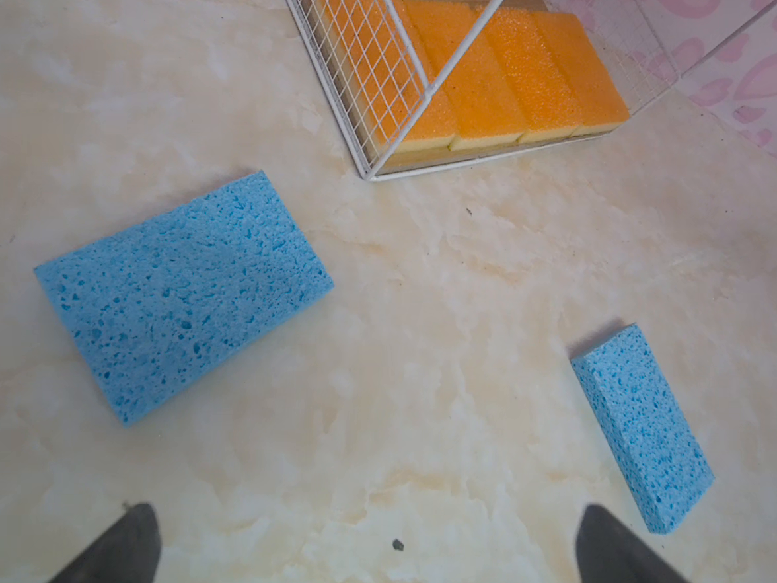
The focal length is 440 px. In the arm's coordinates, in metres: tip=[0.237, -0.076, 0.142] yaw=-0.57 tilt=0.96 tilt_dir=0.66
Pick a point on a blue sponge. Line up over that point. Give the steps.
Blue sponge: at (162, 297)
Where the gripper would land: (236, 510)
Offset right in the image ≈ -0.047 m
Offset up in the image ≈ 0.086 m
Image right, in the arm's axes = (cos(yaw), sin(yaw)) = (cos(-0.57), sin(-0.57)) = (0.842, -0.540)
Image up, in the arm's axes = (-sin(yaw), cos(yaw)) = (0.540, 0.842)
Move = offset right × image right + offset up × image up = -0.047 × (0.842, -0.540) + 0.086 × (0.540, 0.842) = (0.007, 0.098) m
New position = tip + move = (0.237, -0.076) + (0.007, 0.098) = (0.244, 0.022) m
Distance to move = √(0.007² + 0.098²) = 0.098 m
Already lined up (within 0.02 m)? 0.098 ≥ 0.02, so no
